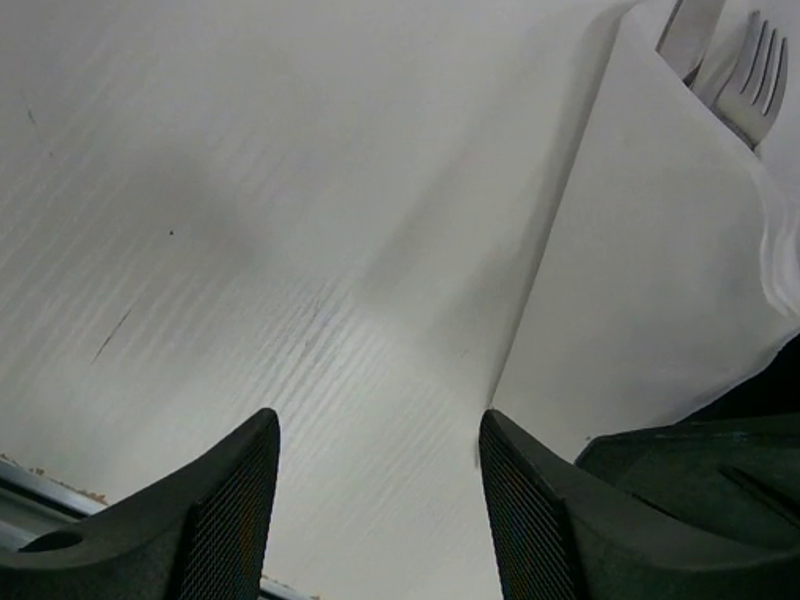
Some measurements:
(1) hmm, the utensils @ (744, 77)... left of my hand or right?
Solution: right
